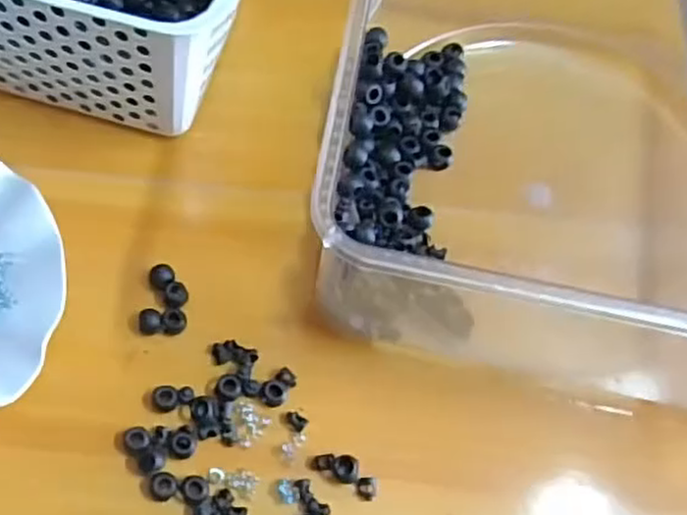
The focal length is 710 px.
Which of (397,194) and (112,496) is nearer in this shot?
(112,496)

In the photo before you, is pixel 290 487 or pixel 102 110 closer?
pixel 290 487

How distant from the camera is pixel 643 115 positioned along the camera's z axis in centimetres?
54.2

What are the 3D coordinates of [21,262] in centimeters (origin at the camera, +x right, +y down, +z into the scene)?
(-18.8, 0.2, 38.7)

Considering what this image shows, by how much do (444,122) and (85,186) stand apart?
238mm

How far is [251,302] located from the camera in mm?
419

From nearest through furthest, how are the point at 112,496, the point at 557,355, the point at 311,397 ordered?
the point at 112,496, the point at 311,397, the point at 557,355

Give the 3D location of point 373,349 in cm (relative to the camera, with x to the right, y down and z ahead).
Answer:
(1.4, 5.5, 42.3)

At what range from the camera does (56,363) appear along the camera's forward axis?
380mm

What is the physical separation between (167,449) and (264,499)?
2.33 inches

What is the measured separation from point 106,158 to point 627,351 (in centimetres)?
33.4

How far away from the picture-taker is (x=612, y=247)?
0.50m

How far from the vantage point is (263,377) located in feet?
1.31

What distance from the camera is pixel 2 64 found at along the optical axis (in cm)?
41.5

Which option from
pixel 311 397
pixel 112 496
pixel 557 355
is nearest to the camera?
pixel 112 496

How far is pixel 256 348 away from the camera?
0.41 metres

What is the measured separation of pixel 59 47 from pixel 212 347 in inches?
7.47

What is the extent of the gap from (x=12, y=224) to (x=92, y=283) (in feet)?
0.20

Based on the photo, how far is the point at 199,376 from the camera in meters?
0.39

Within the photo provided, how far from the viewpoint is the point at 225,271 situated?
16.76 inches

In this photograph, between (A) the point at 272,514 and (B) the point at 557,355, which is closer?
(A) the point at 272,514

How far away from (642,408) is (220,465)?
0.25 m

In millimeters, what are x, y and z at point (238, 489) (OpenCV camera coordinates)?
(-57, 126, 368)
